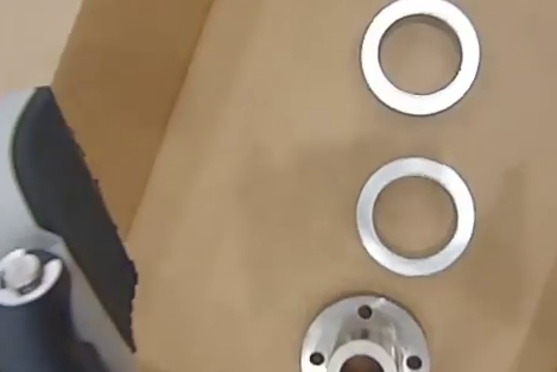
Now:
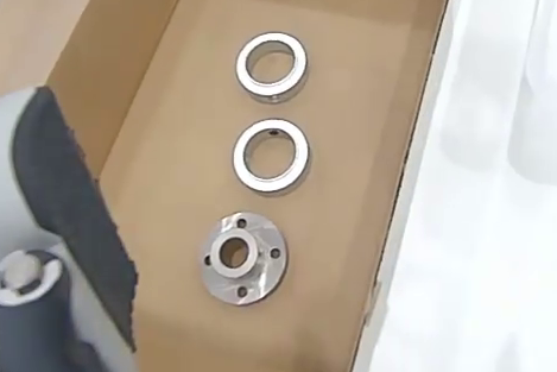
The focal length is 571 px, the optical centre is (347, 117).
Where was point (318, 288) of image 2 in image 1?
out of view
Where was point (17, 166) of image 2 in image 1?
on the gripper
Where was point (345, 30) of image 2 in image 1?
[541, 0]
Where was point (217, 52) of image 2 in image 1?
[323, 11]
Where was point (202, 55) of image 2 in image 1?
[297, 11]
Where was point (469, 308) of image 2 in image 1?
out of view
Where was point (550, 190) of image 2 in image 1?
out of view
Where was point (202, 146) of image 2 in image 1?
[300, 175]
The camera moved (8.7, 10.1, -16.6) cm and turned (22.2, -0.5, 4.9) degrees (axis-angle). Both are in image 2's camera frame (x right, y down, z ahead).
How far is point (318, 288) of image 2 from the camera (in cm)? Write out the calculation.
Match in image 1: out of view, so can't triangulate
Depth by eye: about 34.4 cm
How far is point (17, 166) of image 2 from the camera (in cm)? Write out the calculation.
Match in image 1: it moves with the camera, so can't triangulate
Depth by eye: about 8.6 cm
